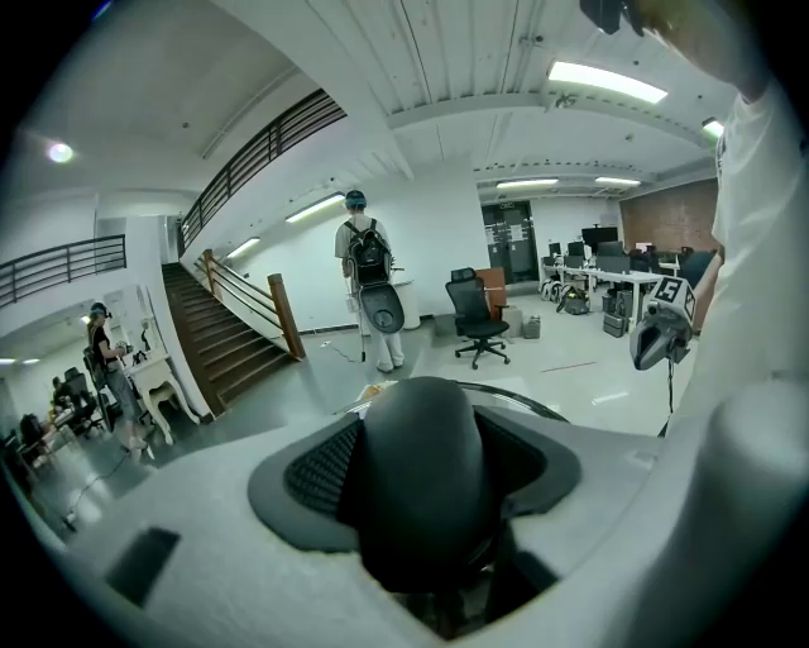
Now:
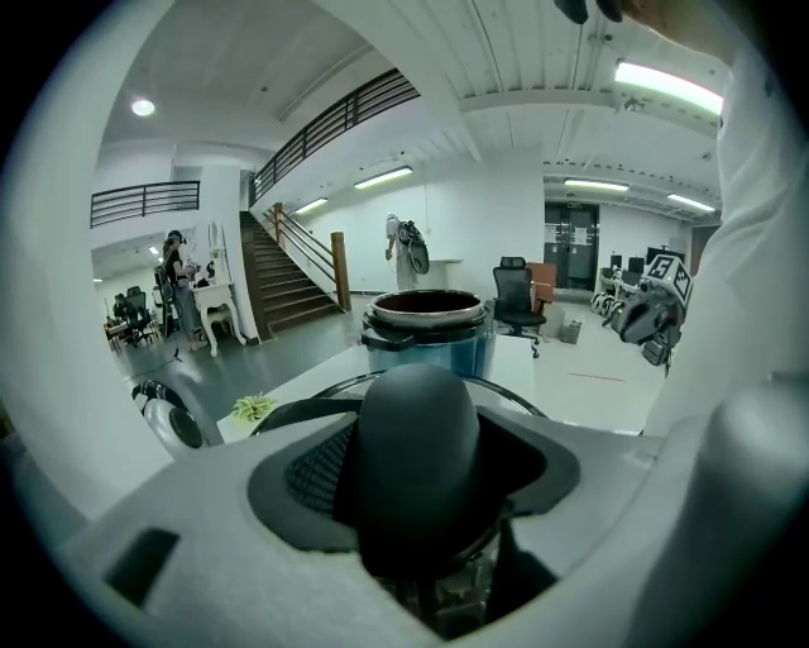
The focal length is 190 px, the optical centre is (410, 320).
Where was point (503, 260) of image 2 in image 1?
[453, 273]
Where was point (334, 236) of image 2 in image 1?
[271, 278]
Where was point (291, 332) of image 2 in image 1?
[245, 397]
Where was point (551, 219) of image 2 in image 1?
[487, 222]
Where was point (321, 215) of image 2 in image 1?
[255, 256]
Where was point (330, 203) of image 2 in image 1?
[263, 241]
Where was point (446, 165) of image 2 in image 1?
[379, 186]
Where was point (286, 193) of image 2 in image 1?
[215, 236]
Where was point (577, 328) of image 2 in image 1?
[537, 323]
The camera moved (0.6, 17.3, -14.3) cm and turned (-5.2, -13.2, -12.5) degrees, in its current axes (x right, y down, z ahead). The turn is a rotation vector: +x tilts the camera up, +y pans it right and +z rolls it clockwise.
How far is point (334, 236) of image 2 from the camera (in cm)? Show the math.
Same point in image 1: (271, 278)
Lens distortion: too large to triangulate
Estimated depth ~ 275.9 cm
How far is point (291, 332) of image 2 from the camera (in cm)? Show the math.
Same point in image 1: (245, 397)
Lens distortion: too large to triangulate
Estimated depth ~ 229.1 cm
